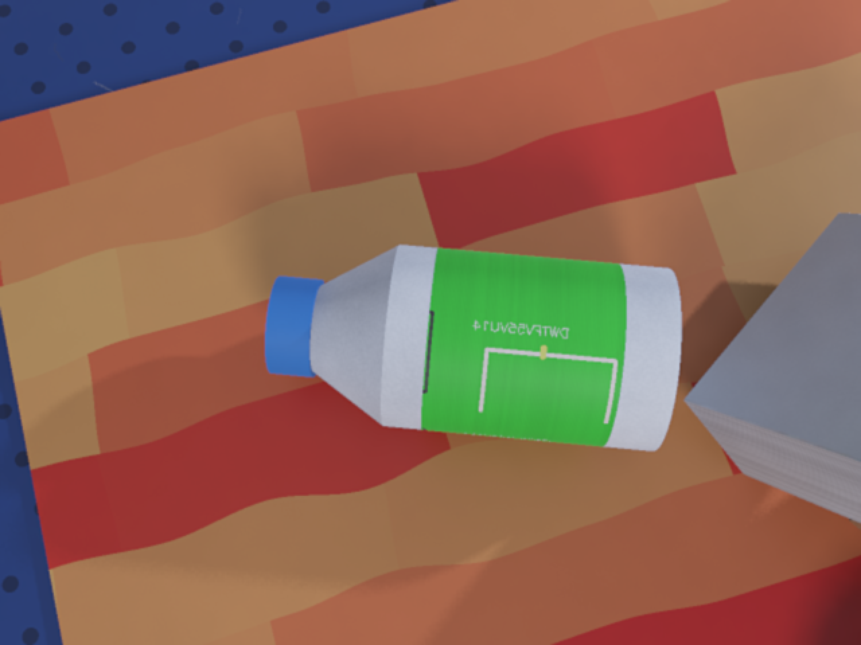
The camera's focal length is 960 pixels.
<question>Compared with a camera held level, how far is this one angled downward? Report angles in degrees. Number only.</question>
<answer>75</answer>
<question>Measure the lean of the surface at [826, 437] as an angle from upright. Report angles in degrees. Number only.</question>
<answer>35</answer>
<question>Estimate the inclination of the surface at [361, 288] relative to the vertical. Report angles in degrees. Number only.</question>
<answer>51</answer>
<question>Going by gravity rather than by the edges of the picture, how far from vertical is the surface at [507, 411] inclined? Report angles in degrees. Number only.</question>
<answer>34</answer>
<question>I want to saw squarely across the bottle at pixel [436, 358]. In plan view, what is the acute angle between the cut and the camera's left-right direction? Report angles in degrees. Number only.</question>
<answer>82</answer>
